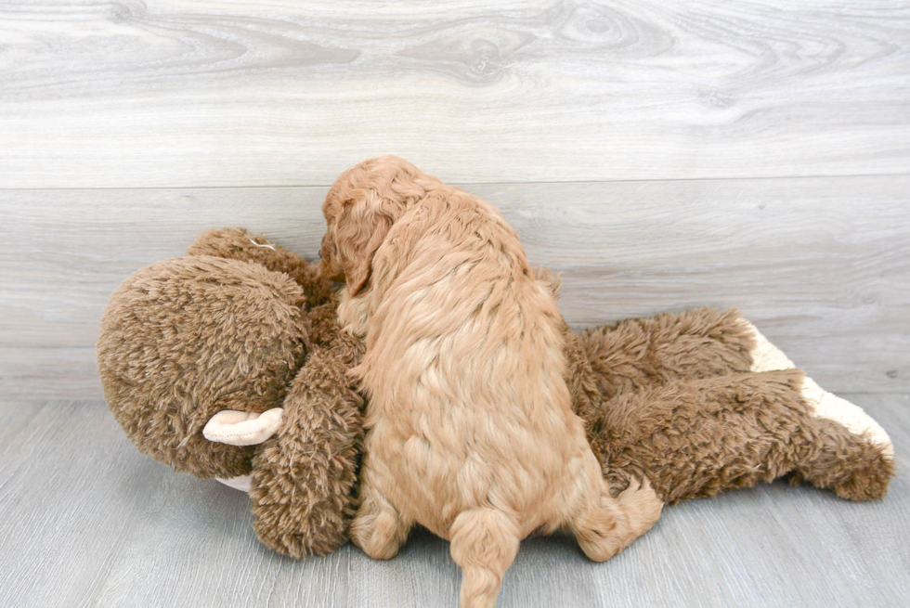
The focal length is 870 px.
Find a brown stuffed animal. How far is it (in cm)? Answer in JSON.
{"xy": [298, 407], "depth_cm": 63.1}
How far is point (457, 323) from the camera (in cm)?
59.0
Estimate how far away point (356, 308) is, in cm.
65.6
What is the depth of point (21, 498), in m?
0.708
